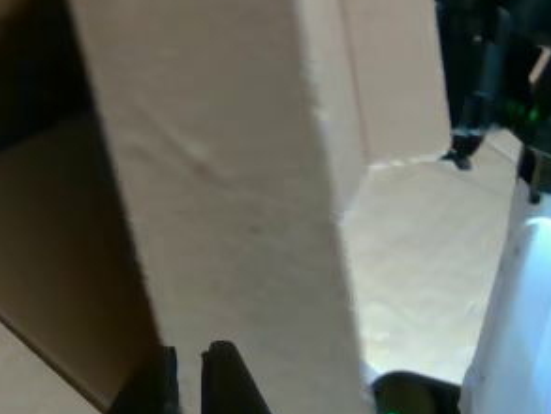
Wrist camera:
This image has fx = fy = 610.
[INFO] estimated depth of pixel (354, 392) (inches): 4.0
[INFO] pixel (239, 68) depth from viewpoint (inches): 3.4
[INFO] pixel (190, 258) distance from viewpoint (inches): 4.1
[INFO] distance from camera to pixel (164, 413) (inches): 2.9
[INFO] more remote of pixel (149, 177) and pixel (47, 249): pixel (47, 249)
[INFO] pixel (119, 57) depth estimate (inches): 3.7
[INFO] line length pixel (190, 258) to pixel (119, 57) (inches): 1.4
